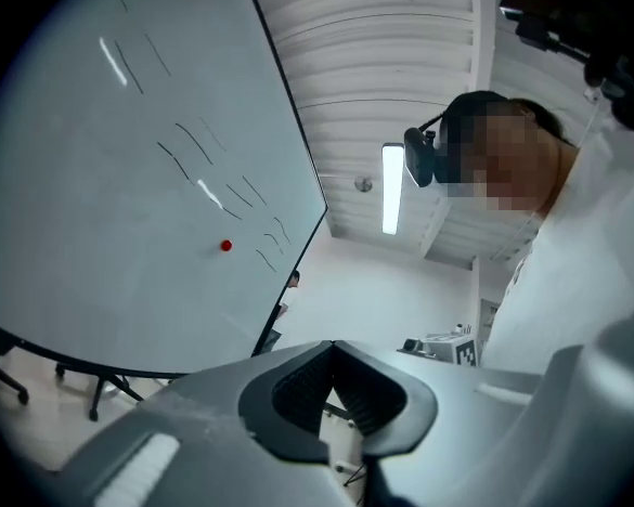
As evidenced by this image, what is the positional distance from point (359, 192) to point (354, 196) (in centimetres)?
11.1

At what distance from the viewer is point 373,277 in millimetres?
2542

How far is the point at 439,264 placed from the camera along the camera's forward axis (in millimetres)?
2413

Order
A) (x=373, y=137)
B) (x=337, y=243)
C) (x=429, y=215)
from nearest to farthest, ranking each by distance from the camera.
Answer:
(x=373, y=137), (x=429, y=215), (x=337, y=243)

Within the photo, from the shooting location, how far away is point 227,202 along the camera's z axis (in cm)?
41.3

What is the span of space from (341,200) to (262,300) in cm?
224.5

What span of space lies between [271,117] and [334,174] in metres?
1.885

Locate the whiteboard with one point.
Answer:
(96,257)

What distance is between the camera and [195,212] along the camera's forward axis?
0.344 m

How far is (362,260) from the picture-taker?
9.057ft

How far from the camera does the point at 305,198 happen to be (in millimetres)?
737

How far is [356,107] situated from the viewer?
1310mm

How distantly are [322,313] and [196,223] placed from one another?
2266 mm

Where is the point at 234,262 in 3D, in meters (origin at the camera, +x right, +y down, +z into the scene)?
(-0.257, 0.028, 0.483)

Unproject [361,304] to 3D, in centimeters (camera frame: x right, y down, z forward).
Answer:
(66.2, 77.6, 233.4)

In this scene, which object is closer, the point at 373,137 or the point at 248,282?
the point at 248,282

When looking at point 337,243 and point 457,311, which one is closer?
point 457,311

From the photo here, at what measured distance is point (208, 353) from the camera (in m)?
0.430
